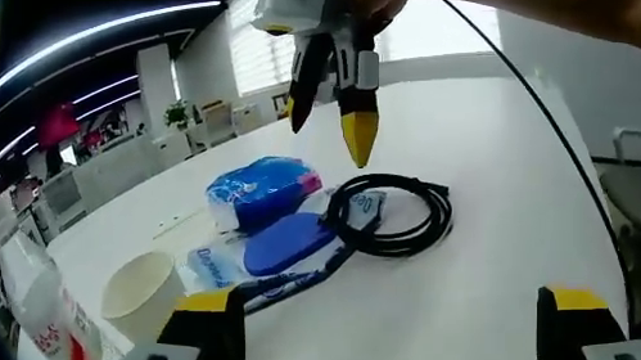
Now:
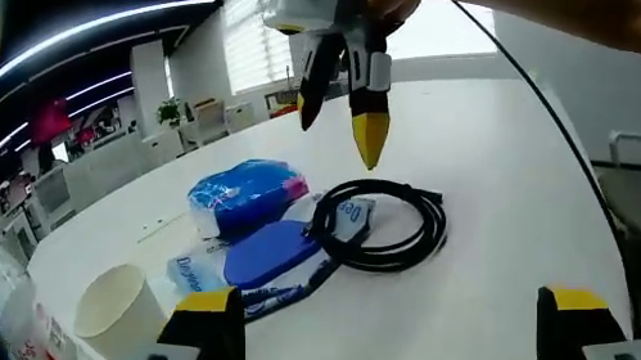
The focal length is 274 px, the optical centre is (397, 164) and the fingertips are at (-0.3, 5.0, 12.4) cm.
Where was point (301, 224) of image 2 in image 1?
[315, 215]
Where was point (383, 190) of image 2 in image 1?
[393, 184]
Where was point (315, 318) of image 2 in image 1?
[327, 307]
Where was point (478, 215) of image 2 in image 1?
[482, 210]
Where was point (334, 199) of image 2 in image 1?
[347, 192]
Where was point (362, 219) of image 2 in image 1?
[373, 210]
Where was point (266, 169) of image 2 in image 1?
[281, 165]
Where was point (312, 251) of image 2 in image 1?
[327, 239]
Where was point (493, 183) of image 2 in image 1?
[500, 181]
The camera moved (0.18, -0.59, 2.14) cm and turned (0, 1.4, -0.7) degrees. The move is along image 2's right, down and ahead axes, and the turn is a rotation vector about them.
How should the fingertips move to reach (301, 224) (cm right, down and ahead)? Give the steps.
Same point in image 1: (315, 215)
Lens distortion: small
With the camera's turn undone = (315, 215) rotated by (0, -1.4, 0.7) degrees = (307, 214)
Shift in y = 214 − 224 = -10 px
Pixels from centre = 214 − 164 = 50 px
Depth = (focal length × move down − pixels from centre × move ahead) ÷ shift = (274 × (-0.59) − 50 × 2.14) ÷ (-10) = (-161.66 − 107) ÷ (-10) = -268.66 ÷ (-10) = 26.9 cm
Right of the camera ≈ -10.1 cm
Down from the camera ≈ 6.2 cm
From the fingertips = (right, down, depth) − fingertips = (-10.1, 6.2, 26.9) − (-0.3, 5.0, 12.4) = (-9.8, 1.2, 14.5) cm
Between the fingers? no
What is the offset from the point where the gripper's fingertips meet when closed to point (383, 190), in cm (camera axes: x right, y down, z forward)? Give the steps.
Same point in image 1: (393, 184)
Lens distortion: small
With the camera's turn undone = (393, 184) rotated by (0, -1.4, 0.7) degrees = (386, 184)
Shift in y = 184 − 190 = -6 px, too small to triangulate
Depth by eye ≈ 31.5 cm
Right of the camera = (x − centre x) × depth ÷ focal length = (383 − 397) × 31.5 ÷ 274 = -1.6 cm
Down from the camera = (y − centre y) × depth ÷ focal length = (190 − 164) × 31.5 ÷ 274 = 3.0 cm
From the fingertips = (right, down, depth) − fingertips = (-1.6, 3.0, 31.5) − (-0.3, 5.0, 12.4) = (-1.3, -2.0, 19.1) cm
Between the fingers? no
